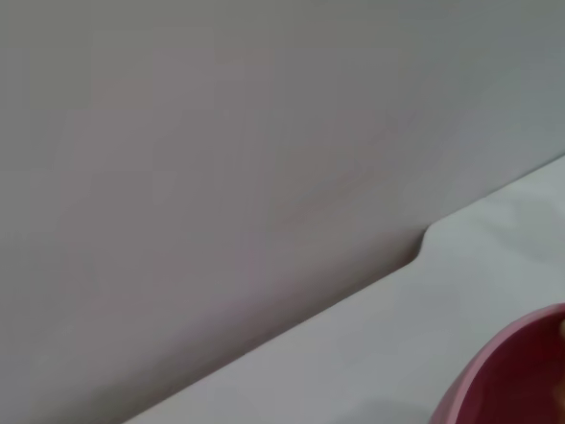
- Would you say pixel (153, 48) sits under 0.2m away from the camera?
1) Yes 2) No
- 2
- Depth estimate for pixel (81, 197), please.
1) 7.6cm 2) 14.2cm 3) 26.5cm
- 3
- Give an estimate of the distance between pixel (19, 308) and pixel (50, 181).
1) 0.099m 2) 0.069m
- 2
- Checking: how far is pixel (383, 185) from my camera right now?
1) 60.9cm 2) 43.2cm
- 2
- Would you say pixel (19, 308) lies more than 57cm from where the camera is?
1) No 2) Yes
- 1
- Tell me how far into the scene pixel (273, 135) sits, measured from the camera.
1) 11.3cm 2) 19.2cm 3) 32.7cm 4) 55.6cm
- 3
